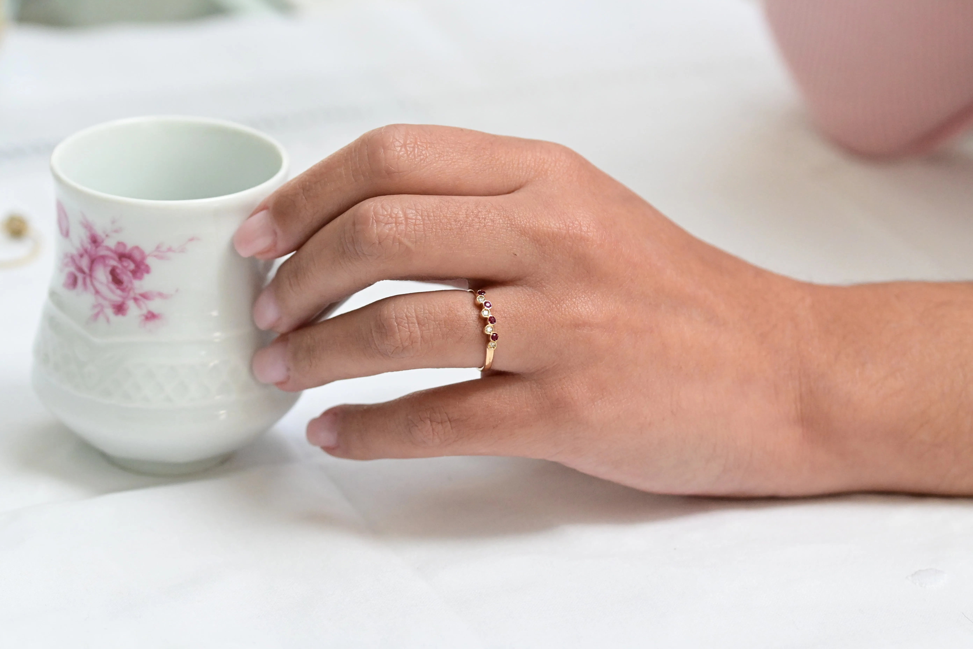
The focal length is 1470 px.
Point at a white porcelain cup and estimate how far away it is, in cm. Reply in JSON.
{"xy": [159, 292], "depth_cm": 35.2}
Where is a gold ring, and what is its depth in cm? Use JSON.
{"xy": [487, 328], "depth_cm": 35.0}
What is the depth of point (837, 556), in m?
0.37
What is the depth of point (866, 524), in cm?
38.7
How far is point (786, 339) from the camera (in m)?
0.40
